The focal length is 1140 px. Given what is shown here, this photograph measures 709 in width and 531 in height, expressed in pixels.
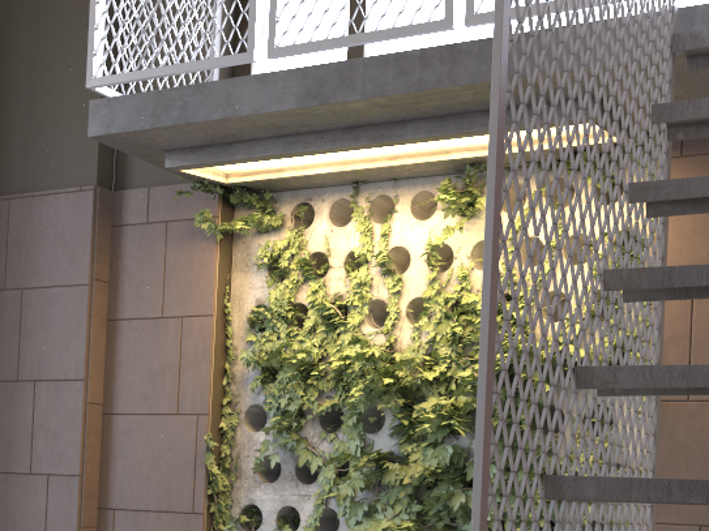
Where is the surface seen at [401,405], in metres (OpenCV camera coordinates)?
(0.21, 0.63, 5.26)

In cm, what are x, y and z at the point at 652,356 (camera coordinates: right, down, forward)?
(94, 28, 359)

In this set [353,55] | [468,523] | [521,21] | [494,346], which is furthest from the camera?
[353,55]

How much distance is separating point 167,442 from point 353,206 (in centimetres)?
153

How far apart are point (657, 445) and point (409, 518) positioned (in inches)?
80.0

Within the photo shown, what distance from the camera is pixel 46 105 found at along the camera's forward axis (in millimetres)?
6654

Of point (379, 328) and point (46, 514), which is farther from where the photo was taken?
point (46, 514)

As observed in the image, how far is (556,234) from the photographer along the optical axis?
292 cm

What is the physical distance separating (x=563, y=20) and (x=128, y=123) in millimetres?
1981

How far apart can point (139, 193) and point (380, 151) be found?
5.43ft

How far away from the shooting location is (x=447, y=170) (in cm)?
546

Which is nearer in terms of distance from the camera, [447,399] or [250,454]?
[447,399]

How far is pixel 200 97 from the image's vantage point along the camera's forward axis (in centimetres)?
507

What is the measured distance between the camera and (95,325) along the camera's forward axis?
6.22 m

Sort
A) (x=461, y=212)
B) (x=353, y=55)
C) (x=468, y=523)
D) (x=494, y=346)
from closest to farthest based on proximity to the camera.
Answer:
(x=494, y=346), (x=468, y=523), (x=461, y=212), (x=353, y=55)

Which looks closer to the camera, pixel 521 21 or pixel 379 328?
pixel 521 21

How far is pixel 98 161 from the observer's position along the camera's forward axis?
639 cm

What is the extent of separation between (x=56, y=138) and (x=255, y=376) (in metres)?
1.76

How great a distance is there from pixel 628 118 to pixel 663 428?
1602mm

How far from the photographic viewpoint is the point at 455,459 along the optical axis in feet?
16.9

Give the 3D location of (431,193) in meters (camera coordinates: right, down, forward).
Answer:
(0.37, -0.33, 5.63)

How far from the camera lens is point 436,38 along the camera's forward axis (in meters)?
5.74

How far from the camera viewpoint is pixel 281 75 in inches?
192
